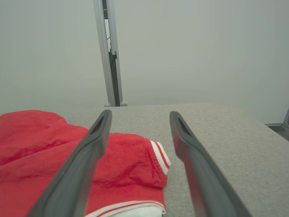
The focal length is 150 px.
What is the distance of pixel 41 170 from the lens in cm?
21.8

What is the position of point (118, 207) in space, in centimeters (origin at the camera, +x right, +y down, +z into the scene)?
(-3.1, 11.7, 17.3)

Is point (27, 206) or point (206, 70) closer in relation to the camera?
point (27, 206)

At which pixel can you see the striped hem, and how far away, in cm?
(161, 157), 20.8 cm

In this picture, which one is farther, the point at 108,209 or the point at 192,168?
the point at 108,209

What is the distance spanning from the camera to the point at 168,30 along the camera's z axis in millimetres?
639

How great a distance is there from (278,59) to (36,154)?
0.995m

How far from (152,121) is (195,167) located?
30.0cm

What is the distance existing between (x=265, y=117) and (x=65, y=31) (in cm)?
112.5

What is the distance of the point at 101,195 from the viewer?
0.194 meters

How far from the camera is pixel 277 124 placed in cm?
86.1

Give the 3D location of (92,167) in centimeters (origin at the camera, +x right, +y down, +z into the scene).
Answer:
(-2.7, 3.0, 7.6)

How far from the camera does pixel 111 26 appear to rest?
2.066 feet

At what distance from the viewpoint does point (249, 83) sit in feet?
2.454

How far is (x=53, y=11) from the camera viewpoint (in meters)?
0.585

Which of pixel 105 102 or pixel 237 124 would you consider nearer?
pixel 237 124

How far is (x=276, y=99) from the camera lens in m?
0.789

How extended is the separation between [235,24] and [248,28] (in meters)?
0.067
